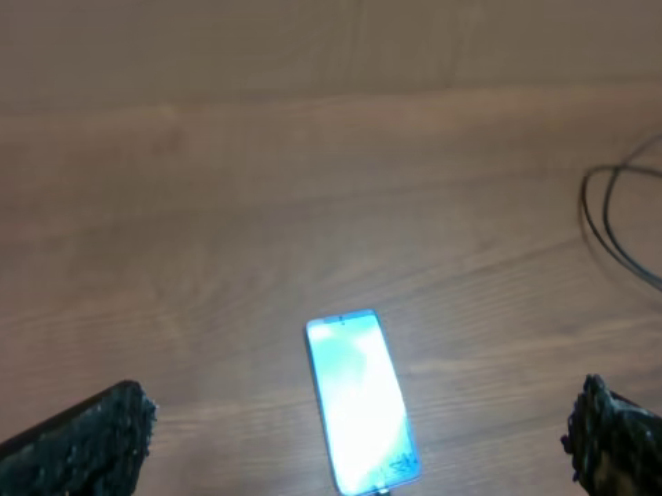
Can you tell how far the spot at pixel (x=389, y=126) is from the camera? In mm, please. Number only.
592
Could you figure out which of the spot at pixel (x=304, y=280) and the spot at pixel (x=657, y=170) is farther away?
spot at pixel (x=657, y=170)
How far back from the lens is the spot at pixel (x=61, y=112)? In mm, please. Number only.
563
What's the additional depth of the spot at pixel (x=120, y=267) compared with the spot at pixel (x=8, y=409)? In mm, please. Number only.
66
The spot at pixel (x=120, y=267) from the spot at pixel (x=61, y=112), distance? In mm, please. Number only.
231
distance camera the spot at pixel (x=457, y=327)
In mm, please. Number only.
466
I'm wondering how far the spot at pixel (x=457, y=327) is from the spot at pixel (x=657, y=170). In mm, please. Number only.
401
